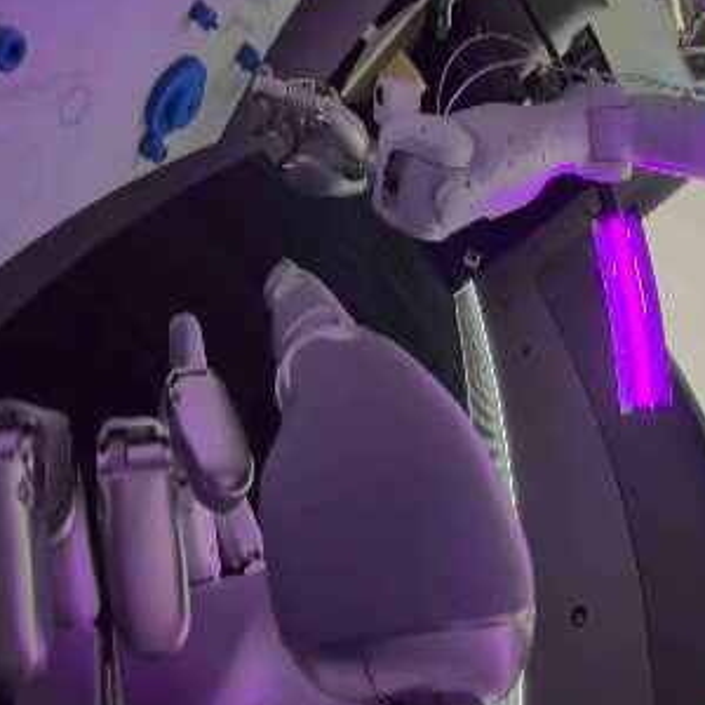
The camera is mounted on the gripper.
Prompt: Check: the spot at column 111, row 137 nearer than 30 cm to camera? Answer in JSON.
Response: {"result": true}

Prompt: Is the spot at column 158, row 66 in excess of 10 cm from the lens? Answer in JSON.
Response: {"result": true}

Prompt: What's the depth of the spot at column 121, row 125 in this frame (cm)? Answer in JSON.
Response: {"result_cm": 17.0}

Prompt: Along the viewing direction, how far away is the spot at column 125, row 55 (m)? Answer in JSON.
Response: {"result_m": 0.129}

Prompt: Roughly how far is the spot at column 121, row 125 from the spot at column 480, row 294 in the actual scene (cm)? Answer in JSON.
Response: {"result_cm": 263.0}

